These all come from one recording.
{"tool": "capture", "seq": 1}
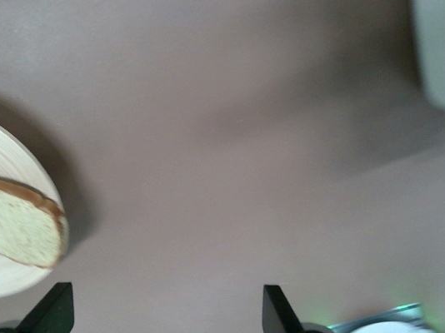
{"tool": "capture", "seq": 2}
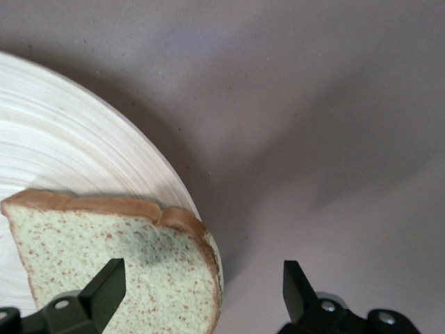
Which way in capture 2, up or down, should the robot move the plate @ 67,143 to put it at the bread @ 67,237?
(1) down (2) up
(1)
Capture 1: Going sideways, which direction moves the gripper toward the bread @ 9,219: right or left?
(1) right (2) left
(2)
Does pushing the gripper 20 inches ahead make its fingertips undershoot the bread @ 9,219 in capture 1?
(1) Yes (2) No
(2)
